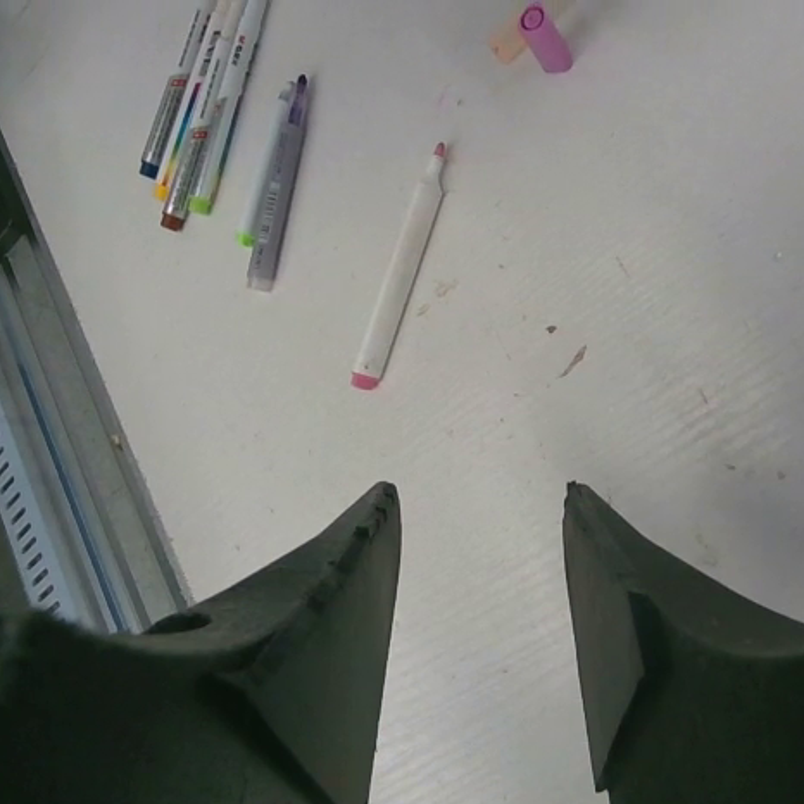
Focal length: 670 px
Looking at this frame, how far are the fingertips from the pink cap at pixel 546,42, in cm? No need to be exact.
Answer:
19 cm
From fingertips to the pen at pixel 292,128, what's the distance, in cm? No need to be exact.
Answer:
25 cm
